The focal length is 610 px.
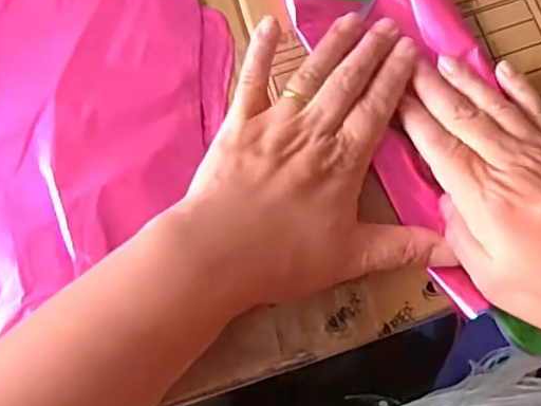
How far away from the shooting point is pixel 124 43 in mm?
352

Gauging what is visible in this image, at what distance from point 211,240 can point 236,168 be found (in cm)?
3.9

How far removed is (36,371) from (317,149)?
0.472 ft

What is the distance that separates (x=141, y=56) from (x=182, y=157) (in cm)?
6.3

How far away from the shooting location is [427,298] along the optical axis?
0.306 m

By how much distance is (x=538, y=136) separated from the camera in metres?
0.278

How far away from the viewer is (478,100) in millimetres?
295

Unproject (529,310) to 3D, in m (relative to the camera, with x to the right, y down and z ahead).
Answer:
(0.112, 0.046, 0.255)

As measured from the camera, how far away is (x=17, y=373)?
0.239 meters

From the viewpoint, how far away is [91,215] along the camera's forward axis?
1.080 ft

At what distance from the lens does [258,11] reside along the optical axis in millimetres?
344

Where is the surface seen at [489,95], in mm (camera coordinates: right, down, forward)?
(113, -55, 296)

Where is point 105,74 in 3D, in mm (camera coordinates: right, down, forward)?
(-88, -72, 348)

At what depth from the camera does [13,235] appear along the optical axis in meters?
0.335

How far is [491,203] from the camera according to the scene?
25.8 cm
